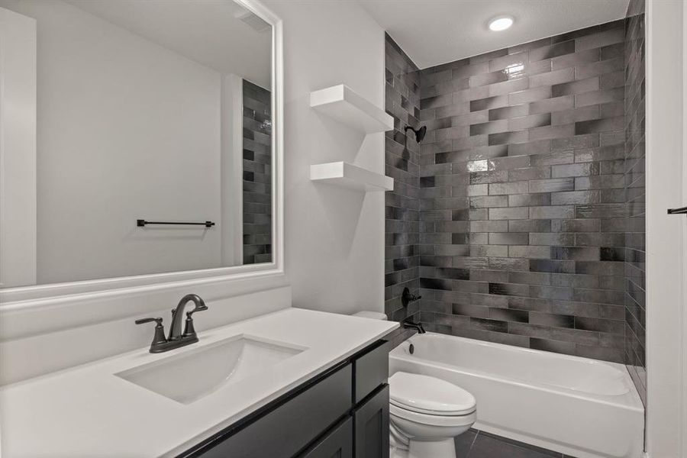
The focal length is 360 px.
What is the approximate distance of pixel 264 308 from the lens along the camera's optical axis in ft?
4.93

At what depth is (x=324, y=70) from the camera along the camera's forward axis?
193cm

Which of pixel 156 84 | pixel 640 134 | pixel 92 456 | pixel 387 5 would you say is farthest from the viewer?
pixel 387 5

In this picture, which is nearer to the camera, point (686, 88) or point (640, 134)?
point (686, 88)

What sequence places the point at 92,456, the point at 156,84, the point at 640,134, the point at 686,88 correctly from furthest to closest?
the point at 640,134
the point at 686,88
the point at 156,84
the point at 92,456

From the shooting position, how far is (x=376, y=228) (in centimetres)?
244

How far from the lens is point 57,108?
926mm

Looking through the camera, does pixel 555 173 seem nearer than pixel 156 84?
No

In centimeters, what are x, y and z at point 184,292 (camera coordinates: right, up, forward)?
(-52, -21, 119)

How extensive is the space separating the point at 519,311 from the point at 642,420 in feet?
3.25

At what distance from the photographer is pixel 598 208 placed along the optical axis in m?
2.47

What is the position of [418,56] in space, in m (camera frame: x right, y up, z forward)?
(0.61, 1.41, 2.97)

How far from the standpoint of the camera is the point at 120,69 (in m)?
1.06

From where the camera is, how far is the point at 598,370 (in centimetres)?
238

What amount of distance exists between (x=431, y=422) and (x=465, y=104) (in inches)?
92.8

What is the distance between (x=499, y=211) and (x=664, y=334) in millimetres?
1319

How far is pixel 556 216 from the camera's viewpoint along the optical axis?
102 inches

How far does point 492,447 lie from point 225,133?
87.2 inches

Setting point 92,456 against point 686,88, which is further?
point 686,88

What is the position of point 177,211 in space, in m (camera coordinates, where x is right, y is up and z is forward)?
(-0.56, 0.06, 1.22)

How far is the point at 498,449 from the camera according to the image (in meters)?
2.10

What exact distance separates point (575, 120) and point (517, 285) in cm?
124

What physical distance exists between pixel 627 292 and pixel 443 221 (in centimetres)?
129
